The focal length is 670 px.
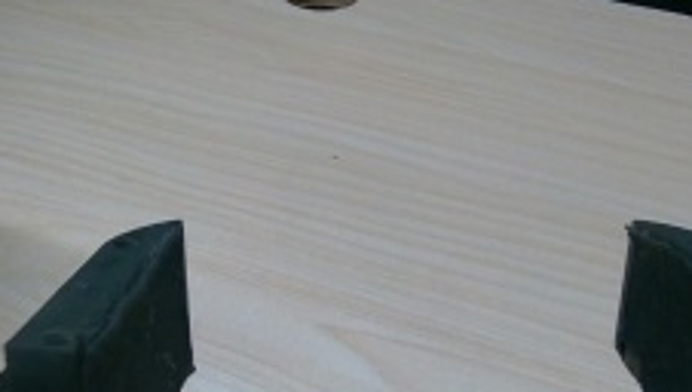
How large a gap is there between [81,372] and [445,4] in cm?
41.3

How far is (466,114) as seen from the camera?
334 millimetres

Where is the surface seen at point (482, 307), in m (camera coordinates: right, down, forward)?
(0.048, 0.039, 0.234)

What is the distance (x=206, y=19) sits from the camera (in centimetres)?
40.4

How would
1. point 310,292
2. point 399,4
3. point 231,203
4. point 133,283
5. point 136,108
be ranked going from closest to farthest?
1. point 133,283
2. point 310,292
3. point 231,203
4. point 136,108
5. point 399,4

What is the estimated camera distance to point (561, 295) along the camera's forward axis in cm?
24.1

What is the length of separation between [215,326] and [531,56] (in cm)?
25.5

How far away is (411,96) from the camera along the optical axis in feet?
1.132

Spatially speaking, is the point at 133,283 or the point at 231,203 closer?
the point at 133,283

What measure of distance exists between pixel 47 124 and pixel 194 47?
0.098m

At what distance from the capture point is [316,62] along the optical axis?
1.212 ft

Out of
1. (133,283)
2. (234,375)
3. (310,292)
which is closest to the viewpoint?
(133,283)

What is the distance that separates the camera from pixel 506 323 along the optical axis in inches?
9.03

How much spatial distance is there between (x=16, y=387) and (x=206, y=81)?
0.972 feet

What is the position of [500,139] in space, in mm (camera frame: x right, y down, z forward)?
(74, -27, 319)

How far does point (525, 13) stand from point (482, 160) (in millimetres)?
176

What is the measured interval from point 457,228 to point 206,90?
0.500 ft

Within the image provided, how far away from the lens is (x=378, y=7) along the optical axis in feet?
1.409

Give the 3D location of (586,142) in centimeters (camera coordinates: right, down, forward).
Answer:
(11.5, -2.6, 32.0)

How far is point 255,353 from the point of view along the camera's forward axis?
21.4cm

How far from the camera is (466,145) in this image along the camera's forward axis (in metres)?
0.313

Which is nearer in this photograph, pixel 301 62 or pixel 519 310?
pixel 519 310

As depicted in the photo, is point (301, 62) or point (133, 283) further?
point (301, 62)
